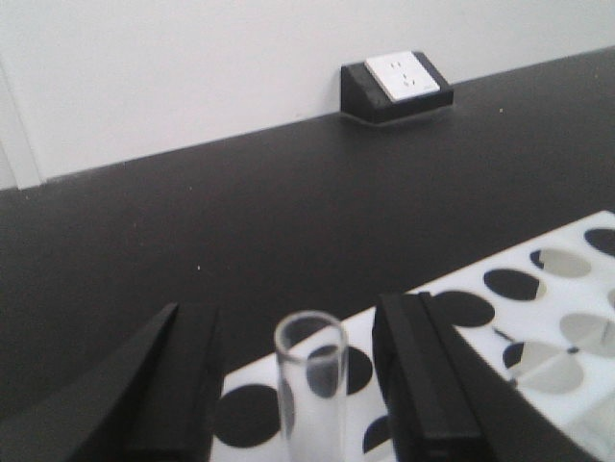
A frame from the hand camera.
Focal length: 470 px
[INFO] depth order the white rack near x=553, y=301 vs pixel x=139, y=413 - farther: the white rack near x=553, y=301
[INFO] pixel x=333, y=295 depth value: 34.3cm
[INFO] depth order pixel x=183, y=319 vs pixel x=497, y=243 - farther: pixel x=497, y=243
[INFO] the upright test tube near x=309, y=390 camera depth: 9.9cm
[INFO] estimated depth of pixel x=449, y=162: 54.1cm
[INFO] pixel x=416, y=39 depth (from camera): 74.7cm
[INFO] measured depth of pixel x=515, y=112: 68.1cm
